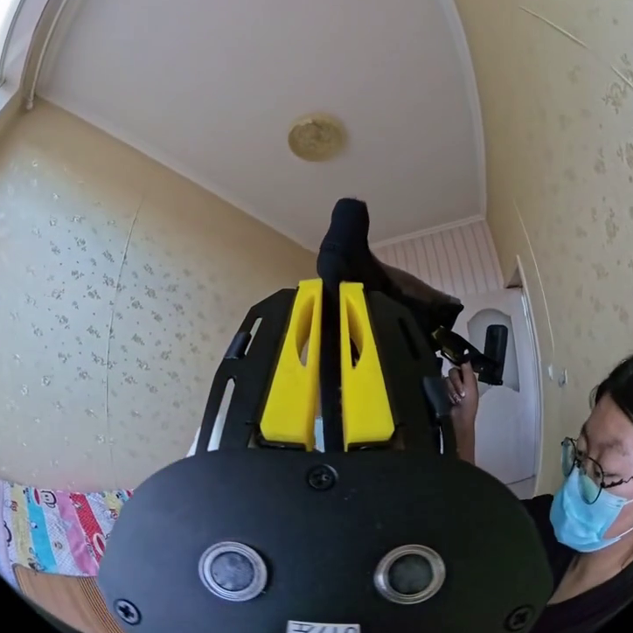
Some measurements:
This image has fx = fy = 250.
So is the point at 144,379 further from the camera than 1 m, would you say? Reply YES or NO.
YES.

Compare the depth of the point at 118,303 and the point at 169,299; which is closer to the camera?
The point at 118,303.

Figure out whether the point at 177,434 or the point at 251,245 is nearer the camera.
The point at 177,434.

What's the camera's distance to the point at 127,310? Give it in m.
Approximately 1.44 m.

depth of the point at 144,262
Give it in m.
Approximately 1.59 m.

